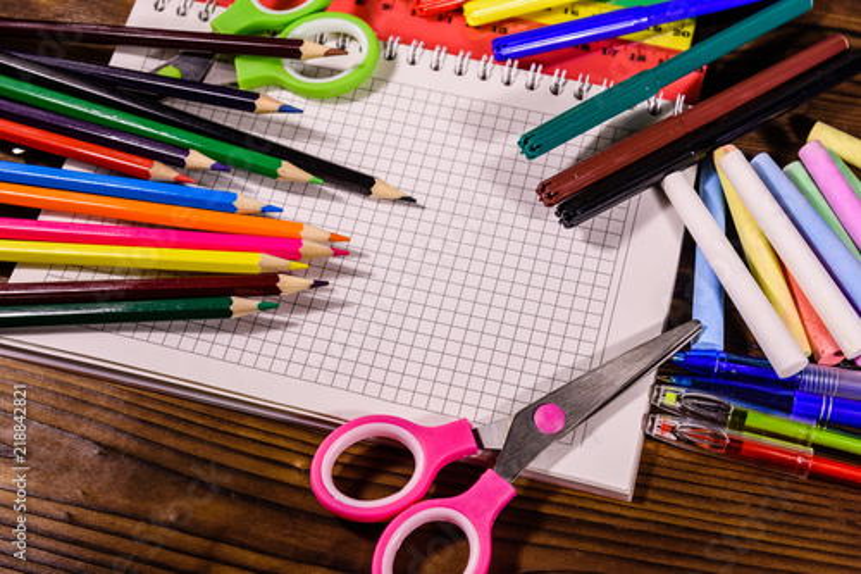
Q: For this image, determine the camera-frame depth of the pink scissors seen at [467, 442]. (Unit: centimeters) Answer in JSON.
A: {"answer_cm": 33.3}
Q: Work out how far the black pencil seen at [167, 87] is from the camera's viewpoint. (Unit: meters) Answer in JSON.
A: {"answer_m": 0.376}
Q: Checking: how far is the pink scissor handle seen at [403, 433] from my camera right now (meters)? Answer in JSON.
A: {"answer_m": 0.335}
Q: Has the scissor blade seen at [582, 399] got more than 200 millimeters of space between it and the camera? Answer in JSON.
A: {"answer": true}
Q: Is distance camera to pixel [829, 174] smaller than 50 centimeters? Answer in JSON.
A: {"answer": true}
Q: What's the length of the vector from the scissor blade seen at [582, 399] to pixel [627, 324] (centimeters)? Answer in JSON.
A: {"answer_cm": 3.6}
